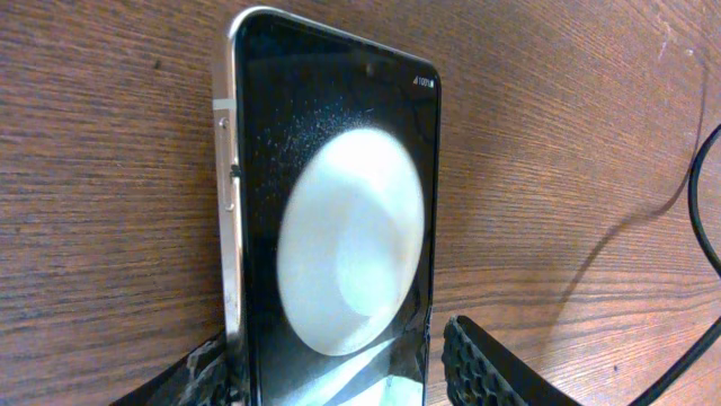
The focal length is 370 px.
Could you figure out which of pixel <379, 309> and pixel <623, 141> is farther away? Return JSON.
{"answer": "pixel <623, 141>"}
At what distance from the camera does pixel <385, 143> appear, in centimeters? Return JSON.
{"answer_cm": 9.1}
Say which is nearer to the lens: pixel <192, 303> or pixel <576, 236>. Return JSON.
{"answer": "pixel <192, 303>"}
does pixel <86, 368> exceed 5 cm in distance from the camera
Return JSON.
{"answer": true}
what is distance of pixel <631, 61> to the camera
Answer in centimeters. Return JSON.
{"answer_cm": 18.5}
Please compute the straight-line distance between pixel <379, 309> and pixel <192, 303>. Answer in centimeters. Return JSON.
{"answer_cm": 4.7}
